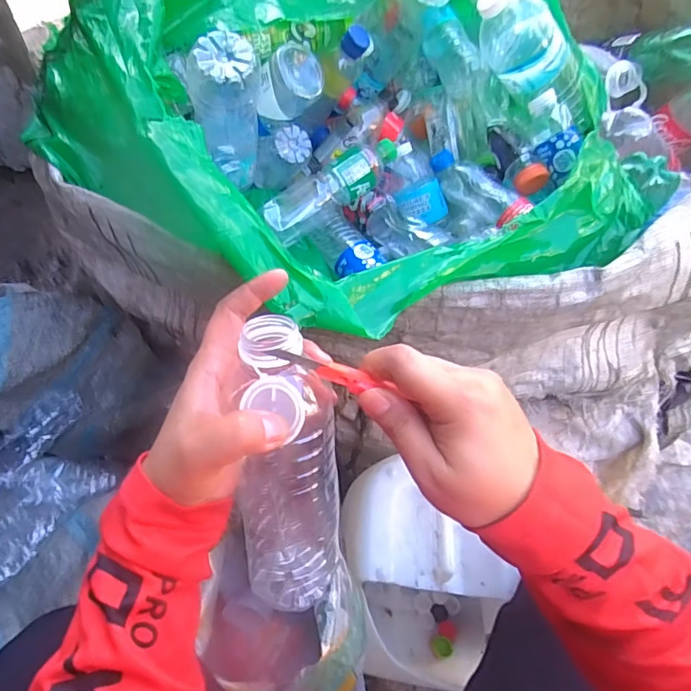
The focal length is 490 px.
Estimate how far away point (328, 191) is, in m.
0.64
